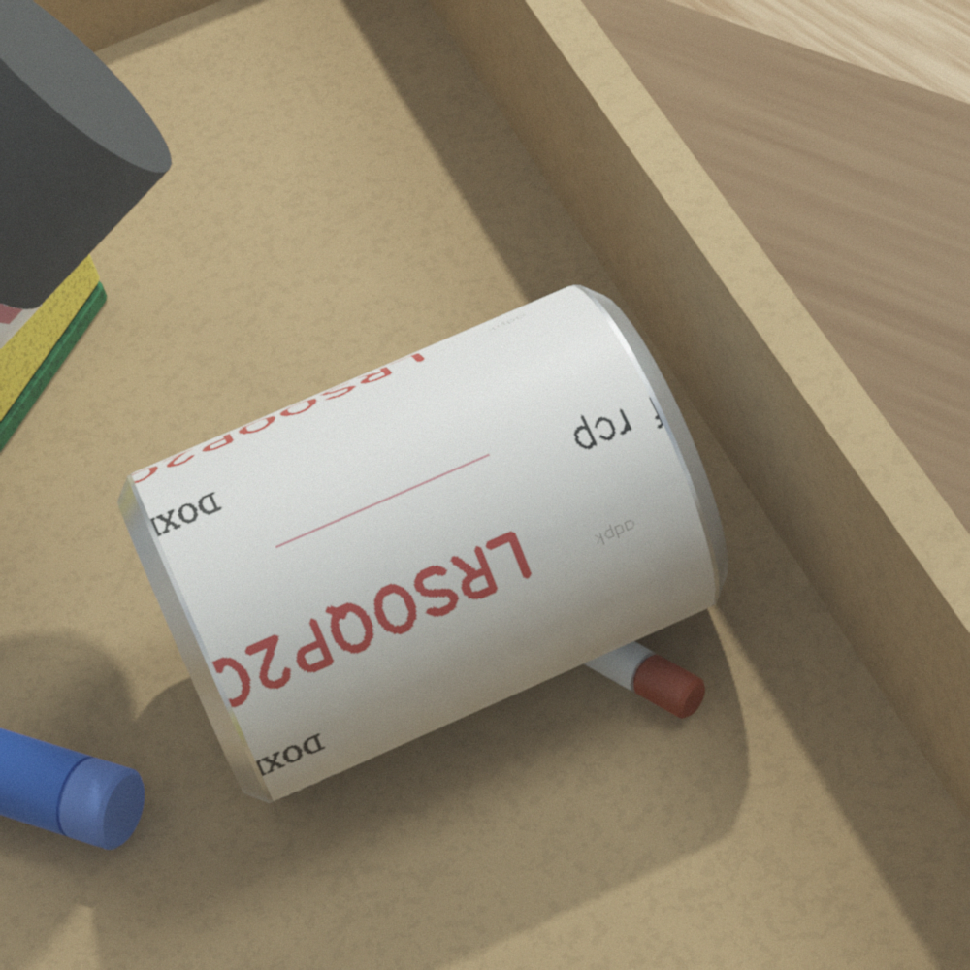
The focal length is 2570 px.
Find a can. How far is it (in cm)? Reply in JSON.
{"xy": [428, 539], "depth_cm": 50.4}
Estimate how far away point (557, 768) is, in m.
0.543
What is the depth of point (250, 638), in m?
0.499
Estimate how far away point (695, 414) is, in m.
0.599
